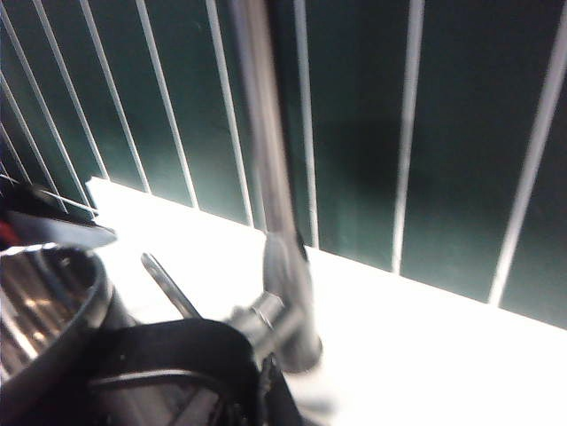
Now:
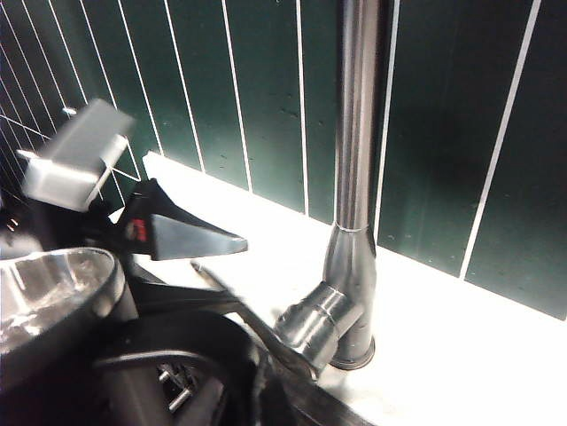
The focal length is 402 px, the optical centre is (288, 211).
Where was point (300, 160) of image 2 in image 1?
[239, 174]
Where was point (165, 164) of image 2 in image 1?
[110, 188]
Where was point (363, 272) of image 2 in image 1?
[298, 277]
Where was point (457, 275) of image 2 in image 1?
[391, 270]
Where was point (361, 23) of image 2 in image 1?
[256, 46]
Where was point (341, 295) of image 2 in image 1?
[278, 301]
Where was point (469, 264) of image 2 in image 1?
[401, 260]
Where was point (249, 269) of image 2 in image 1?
[200, 285]
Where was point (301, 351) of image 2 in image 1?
hidden
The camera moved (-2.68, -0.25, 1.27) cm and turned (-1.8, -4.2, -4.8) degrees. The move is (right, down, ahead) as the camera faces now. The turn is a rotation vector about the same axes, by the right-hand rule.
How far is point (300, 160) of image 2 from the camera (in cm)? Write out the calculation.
In image 1: (239, 174)
Lens distortion: small
Corrected for the turn = (239, 174) rotated by (1.8, 4.2, 4.8) degrees = (272, 159)
Disparity in x = 272 - 300 = -28 px
Pixels from centre = 272 - 288 = -16 px
Depth = (focal length * move right - pixels from centre * move ahead) / disparity = (402 * (-2.68) - (-16) * 1.27) / (-28) = (-1077.36 - (-20.32)) / (-28) = -1057.04 / (-28) = 37.8 cm
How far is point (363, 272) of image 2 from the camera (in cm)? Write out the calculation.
In image 1: (298, 277)
Lens distortion: small
Corrected for the turn = (298, 277) rotated by (1.8, 4.2, 4.8) degrees = (322, 266)
Disparity in x = 322 - 363 = -41 px
Pixels from centre = 322 - 288 = 34 px
Depth = (focal length * move right - pixels from centre * move ahead) / disparity = (402 * (-2.68) - 34 * 1.27) / (-41) = (-1077.36 - 43.18) / (-41) = -1120.54 / (-41) = 27.3 cm
